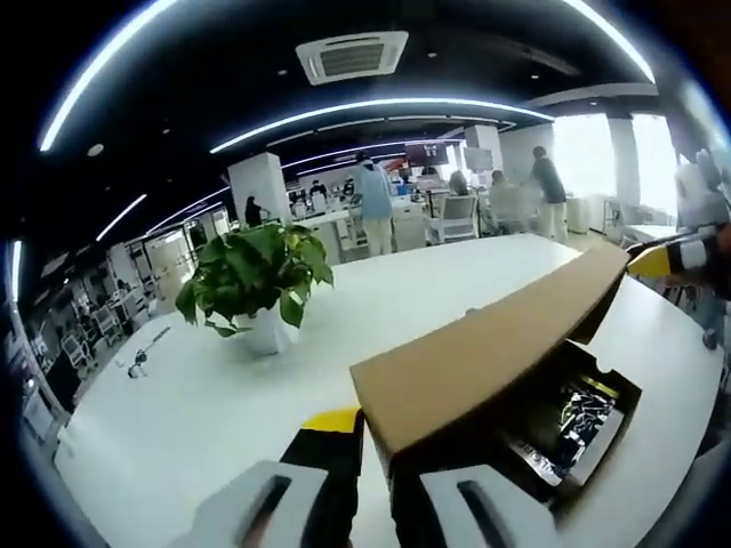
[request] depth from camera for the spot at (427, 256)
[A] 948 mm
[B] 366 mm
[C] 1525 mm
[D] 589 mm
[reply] A
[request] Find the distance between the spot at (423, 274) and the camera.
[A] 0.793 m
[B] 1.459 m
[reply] A
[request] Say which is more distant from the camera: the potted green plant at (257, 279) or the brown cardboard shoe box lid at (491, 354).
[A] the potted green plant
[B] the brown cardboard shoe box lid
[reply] A
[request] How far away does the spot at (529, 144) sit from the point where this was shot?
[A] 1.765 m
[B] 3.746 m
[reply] B
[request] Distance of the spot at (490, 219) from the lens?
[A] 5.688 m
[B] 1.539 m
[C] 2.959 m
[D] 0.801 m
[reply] C
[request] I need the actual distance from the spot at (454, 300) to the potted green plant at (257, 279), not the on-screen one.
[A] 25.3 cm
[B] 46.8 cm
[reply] B
